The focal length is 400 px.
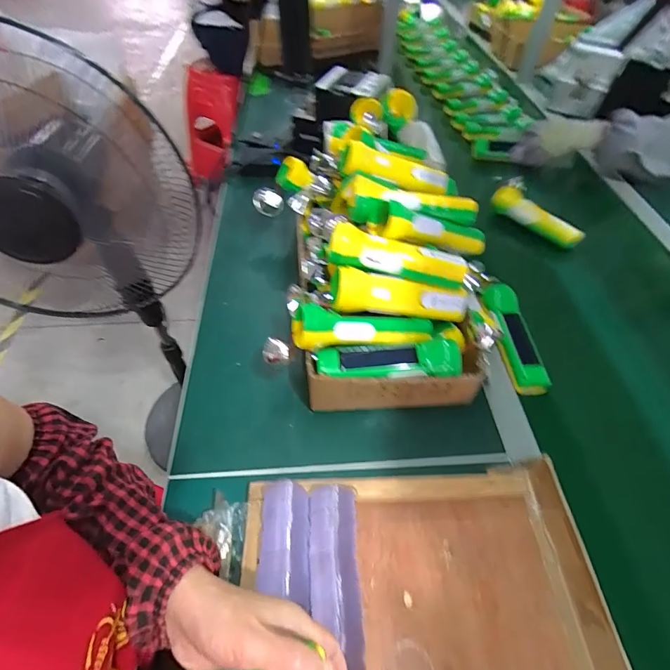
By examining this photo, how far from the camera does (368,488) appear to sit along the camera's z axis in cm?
43.5

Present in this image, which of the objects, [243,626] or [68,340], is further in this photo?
[68,340]

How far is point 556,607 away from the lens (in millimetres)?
374

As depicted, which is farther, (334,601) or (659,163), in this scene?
(659,163)

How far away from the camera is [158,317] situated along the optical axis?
89.9 cm

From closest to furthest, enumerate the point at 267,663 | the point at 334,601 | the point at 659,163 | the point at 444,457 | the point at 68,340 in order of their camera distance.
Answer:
1. the point at 267,663
2. the point at 334,601
3. the point at 444,457
4. the point at 659,163
5. the point at 68,340

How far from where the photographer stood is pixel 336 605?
33.6 centimetres

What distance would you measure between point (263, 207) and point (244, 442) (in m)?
0.40

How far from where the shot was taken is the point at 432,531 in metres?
0.42

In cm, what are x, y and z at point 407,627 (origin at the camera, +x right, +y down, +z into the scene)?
(6.7, 27.0, 37.0)

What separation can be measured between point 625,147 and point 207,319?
0.92 metres

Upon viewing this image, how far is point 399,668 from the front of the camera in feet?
1.16

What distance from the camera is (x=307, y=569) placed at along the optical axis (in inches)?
15.12

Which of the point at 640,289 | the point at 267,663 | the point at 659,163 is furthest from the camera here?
the point at 640,289

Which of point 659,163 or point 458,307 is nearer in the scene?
point 458,307

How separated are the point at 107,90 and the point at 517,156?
34.55 inches

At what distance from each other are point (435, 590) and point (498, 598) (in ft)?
0.19

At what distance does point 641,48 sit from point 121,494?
1407mm

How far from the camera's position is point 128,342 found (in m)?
1.51

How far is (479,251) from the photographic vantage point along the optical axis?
0.56 m

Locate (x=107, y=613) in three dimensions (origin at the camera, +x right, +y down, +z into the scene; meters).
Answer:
(-0.139, 0.170, 0.244)

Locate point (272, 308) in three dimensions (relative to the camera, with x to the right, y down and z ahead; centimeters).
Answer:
(-9.6, -4.1, 61.8)

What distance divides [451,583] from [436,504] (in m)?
0.07
